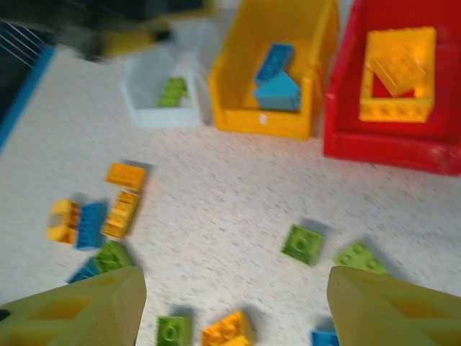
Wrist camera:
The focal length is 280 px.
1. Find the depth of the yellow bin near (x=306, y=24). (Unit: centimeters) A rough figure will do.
Depth: 37 cm.
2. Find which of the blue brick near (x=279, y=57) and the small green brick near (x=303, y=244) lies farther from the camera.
The blue brick is further away.
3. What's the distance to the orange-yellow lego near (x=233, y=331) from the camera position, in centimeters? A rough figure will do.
Depth: 26 cm.
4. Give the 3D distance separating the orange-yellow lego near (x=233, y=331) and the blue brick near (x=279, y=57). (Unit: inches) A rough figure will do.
approx 13 in
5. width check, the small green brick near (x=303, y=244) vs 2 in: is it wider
Nope
